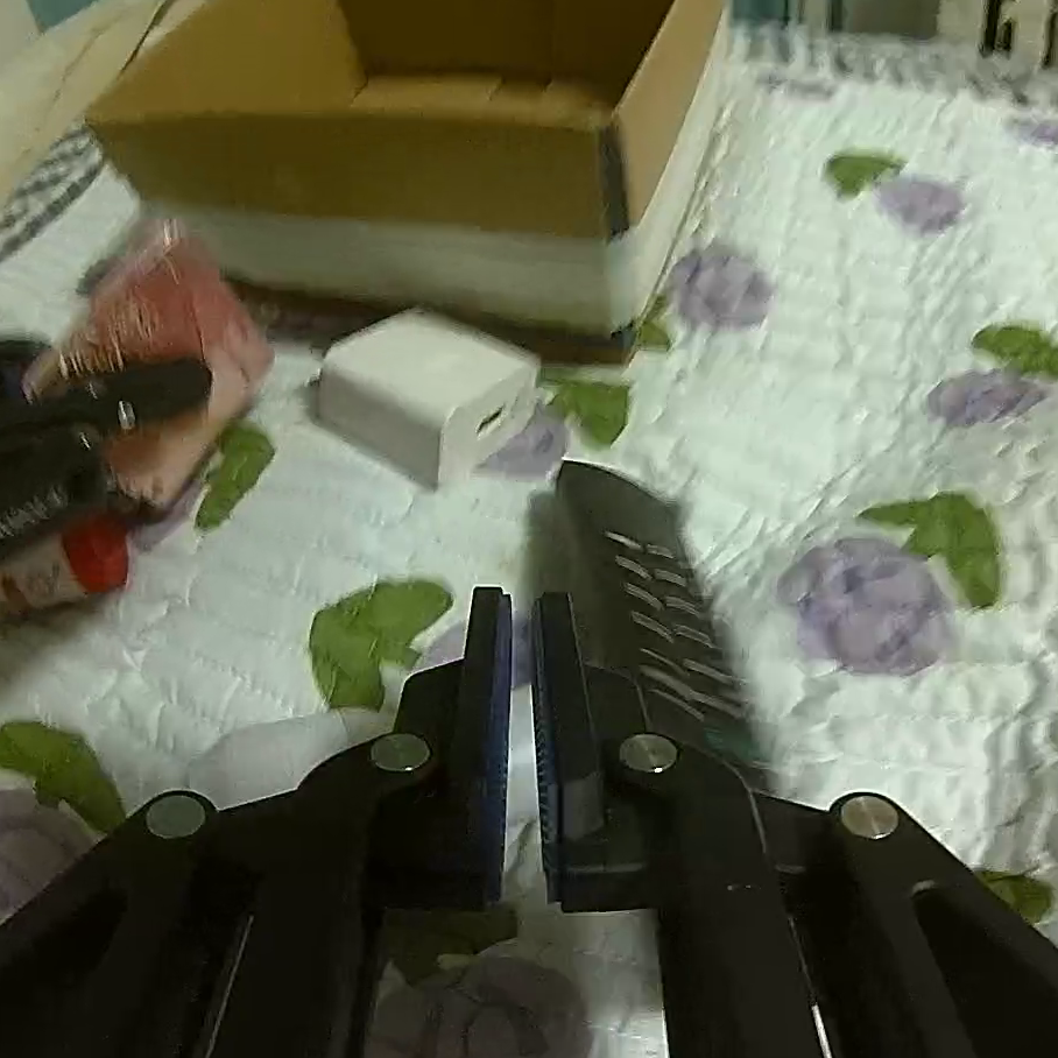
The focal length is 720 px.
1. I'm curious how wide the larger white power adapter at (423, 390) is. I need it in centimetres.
6.3 centimetres.
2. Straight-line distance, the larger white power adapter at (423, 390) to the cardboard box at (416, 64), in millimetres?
260 millimetres.
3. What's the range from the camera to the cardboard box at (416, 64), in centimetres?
37.3 centimetres.
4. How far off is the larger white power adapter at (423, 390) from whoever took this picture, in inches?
8.1 inches.
